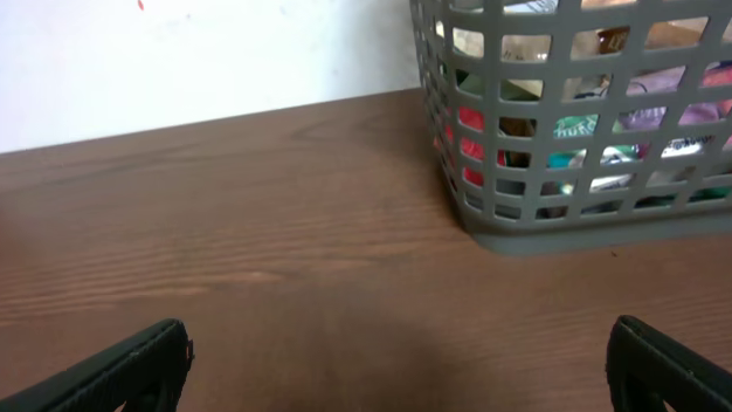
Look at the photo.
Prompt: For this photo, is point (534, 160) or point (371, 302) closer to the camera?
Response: Point (534, 160).

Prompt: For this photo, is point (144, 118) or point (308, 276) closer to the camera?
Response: Point (308, 276).

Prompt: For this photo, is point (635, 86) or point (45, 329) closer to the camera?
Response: Point (635, 86).

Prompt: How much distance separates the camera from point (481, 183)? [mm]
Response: 267 millimeters.

